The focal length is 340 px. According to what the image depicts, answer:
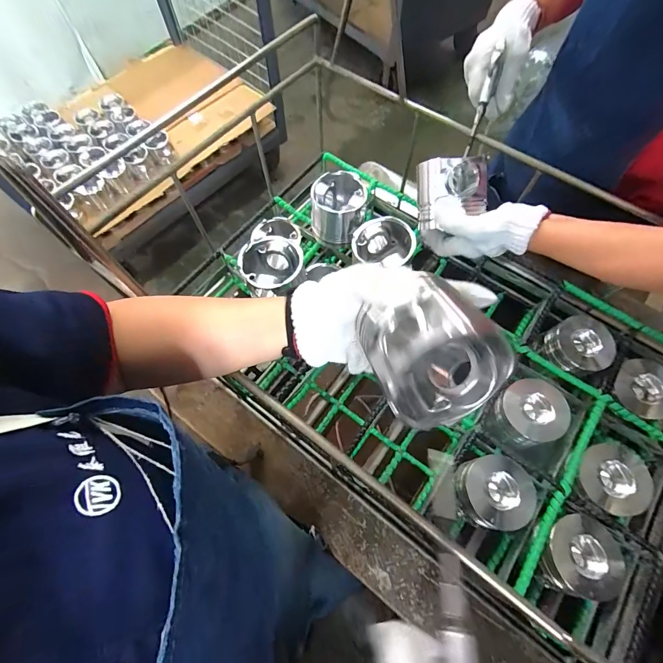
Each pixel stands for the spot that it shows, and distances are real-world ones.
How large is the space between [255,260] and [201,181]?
119.1cm

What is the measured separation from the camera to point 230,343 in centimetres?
32.2

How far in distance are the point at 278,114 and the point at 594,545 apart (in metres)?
1.73

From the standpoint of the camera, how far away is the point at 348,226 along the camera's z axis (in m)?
0.59

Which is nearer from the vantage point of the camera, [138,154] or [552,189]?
[552,189]

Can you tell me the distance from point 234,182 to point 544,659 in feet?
5.90

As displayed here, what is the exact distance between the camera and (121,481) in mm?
175

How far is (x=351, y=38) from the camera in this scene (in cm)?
172.0

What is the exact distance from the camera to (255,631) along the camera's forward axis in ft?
0.69

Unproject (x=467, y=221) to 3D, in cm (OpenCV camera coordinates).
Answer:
(17.5, -14.2, 44.6)

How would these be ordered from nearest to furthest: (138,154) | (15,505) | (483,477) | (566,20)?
(15,505) < (483,477) < (566,20) < (138,154)

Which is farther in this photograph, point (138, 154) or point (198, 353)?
point (138, 154)

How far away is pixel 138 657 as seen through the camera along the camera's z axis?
14.5cm

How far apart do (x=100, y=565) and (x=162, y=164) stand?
1.48m

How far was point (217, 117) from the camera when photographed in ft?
4.87

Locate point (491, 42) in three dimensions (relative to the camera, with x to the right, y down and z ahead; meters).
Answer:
(0.226, -0.408, 0.495)

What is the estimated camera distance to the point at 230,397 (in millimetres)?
576

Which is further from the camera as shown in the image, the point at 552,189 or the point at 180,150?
the point at 180,150

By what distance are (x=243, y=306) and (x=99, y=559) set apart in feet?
0.72

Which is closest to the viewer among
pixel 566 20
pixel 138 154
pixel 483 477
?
pixel 483 477

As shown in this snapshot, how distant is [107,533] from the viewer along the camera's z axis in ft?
0.52

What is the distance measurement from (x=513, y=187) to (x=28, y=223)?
2.29m

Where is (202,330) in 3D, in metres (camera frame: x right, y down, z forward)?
(-0.119, 0.000, 0.315)
